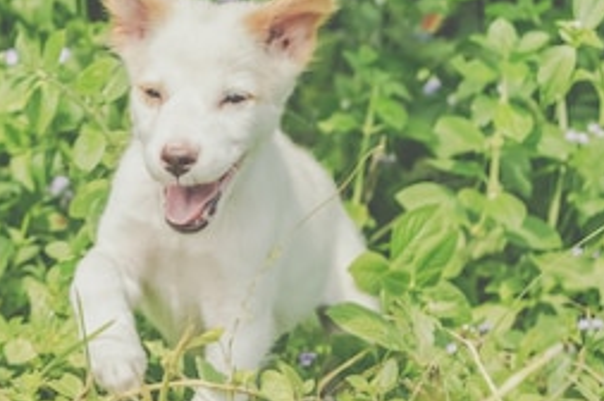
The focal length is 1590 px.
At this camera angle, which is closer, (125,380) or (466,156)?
(125,380)

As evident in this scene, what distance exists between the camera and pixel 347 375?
4147mm

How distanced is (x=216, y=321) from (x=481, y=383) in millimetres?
662

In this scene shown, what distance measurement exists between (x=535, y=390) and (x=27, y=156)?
1566mm

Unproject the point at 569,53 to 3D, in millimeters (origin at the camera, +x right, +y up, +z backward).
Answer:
(751, 414, -4509)

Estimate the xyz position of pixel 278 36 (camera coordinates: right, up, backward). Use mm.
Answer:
(-59, 407, -3950)

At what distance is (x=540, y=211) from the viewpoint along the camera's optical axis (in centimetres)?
493

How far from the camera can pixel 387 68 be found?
5.16 meters

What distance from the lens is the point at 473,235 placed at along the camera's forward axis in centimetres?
464

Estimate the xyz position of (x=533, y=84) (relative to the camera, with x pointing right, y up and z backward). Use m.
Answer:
(0.68, 0.34, -4.69)

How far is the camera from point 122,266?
3.94 meters

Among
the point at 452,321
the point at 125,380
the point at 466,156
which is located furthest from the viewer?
the point at 466,156

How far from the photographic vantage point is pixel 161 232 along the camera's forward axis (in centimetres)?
391

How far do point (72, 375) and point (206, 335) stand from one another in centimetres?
40

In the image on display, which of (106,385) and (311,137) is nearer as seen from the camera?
(106,385)

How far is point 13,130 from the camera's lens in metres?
4.55

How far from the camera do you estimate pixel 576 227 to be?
481 cm

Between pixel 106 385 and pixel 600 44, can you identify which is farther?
pixel 600 44

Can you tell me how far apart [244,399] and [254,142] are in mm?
616

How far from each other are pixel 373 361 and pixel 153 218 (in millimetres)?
796

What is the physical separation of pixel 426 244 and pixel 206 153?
0.87 meters

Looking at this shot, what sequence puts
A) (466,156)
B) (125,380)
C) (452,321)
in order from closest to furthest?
(125,380)
(452,321)
(466,156)

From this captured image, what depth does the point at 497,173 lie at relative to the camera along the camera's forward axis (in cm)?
468
